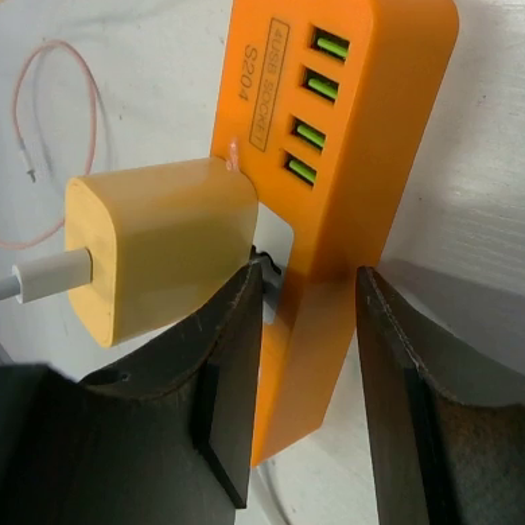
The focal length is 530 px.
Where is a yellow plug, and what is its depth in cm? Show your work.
Pixel: (166, 230)
Endpoints: (92, 261), (252, 239)
Apparent size = √((252 - 92)² + (261 - 239)²) = 162 px
Physical size ≈ 4.1 cm
Distance = focal length · physical size / apparent size = 530 · 4.1 / 162 = 13.4 cm
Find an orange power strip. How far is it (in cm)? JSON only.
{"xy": [339, 45], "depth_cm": 11.7}
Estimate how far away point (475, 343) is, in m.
0.139
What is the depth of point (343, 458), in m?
0.188
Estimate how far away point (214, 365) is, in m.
0.080
